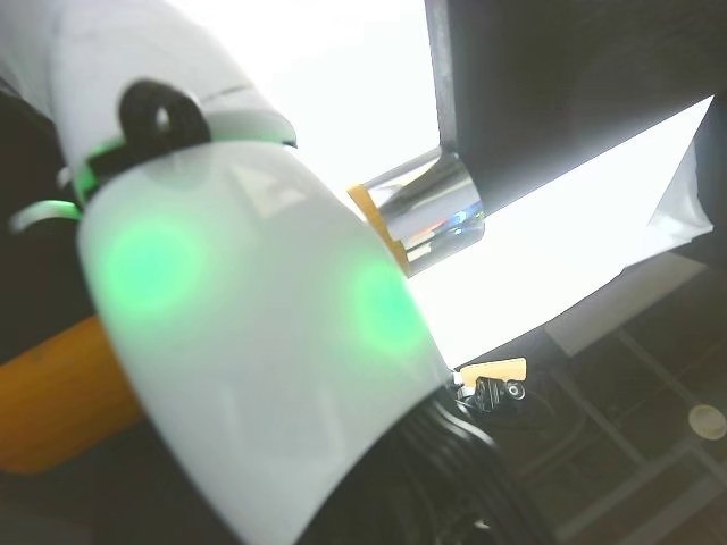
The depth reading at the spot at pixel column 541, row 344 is 2.04 m.
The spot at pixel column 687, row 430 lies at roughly 1.74 m from the camera.
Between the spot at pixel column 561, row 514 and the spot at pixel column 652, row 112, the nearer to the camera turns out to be the spot at pixel column 652, row 112.
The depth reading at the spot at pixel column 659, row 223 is 0.60 m.
